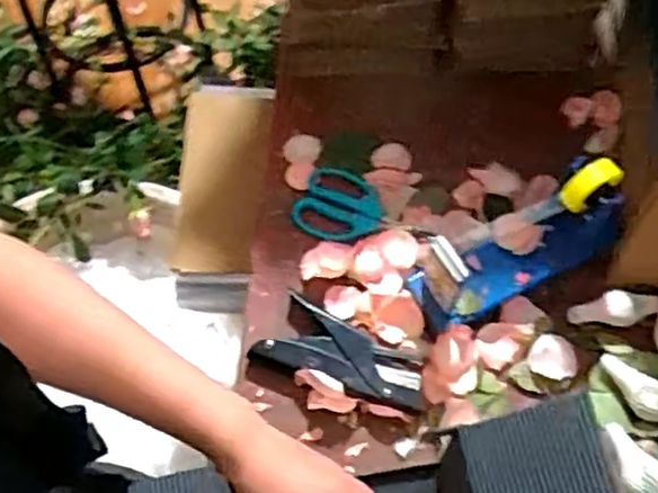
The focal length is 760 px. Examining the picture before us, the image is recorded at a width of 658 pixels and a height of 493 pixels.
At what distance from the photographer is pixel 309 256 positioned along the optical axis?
725 mm

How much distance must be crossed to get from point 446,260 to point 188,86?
140.5 centimetres

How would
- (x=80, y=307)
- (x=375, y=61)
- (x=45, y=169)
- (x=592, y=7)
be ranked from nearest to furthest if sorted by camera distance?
(x=80, y=307) < (x=592, y=7) < (x=375, y=61) < (x=45, y=169)

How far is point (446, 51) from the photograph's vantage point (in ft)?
2.661

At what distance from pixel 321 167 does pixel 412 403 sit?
0.841ft

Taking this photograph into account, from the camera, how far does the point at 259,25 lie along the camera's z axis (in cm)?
195.8

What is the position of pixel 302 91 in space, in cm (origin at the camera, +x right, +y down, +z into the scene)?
(-3.0, -17.5, 85.4)

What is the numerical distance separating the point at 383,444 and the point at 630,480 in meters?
0.203

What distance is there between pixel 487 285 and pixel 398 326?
90 mm

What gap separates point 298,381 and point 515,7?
428 millimetres

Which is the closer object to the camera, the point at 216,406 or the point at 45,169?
the point at 216,406

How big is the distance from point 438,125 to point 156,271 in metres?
0.747

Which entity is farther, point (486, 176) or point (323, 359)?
point (486, 176)

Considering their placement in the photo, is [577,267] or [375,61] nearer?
[577,267]

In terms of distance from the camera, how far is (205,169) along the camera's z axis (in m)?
0.940

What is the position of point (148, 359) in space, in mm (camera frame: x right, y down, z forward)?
(-120, 75, 504)

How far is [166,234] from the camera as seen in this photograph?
1.382m

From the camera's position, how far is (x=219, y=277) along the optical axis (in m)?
0.827

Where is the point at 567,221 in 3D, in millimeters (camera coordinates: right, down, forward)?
(214, -23, 677)

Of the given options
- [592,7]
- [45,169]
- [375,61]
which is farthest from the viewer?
[45,169]

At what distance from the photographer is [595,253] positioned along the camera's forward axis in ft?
2.258

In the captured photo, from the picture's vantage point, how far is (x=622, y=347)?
69.0 cm

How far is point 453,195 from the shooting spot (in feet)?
2.562
